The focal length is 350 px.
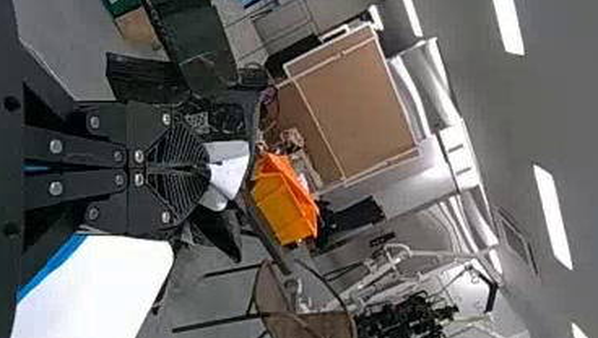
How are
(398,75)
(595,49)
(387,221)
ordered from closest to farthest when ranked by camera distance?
(595,49)
(398,75)
(387,221)

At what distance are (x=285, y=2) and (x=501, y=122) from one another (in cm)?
381.5

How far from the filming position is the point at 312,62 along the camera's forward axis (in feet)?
11.130

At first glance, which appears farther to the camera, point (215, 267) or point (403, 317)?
point (403, 317)

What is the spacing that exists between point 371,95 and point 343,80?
32.6 centimetres

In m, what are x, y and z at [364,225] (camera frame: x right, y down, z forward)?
(0.978, 0.828, 5.181)

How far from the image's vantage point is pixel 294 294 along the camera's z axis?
10.423 ft

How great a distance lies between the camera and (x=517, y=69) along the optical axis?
3073mm

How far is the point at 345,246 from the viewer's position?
5.155 meters

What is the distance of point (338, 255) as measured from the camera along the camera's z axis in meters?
5.134

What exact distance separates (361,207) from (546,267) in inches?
97.30

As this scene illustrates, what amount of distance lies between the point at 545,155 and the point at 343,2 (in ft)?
12.788

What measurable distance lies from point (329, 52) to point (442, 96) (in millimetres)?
1872

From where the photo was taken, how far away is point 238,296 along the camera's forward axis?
8.361ft

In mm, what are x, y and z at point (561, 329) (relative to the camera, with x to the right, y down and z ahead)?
(3477, 2125, 4460)

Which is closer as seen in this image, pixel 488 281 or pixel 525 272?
pixel 488 281

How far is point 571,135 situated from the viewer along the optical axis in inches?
108.69

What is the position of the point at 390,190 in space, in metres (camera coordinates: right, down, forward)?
(1.438, 0.342, 5.445)

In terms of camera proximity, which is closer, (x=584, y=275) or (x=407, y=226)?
(x=584, y=275)

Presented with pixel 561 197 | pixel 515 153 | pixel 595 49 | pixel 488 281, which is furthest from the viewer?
pixel 515 153

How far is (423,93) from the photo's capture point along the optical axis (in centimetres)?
438.4

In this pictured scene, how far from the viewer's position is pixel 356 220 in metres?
5.209

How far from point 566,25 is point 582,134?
0.868 m
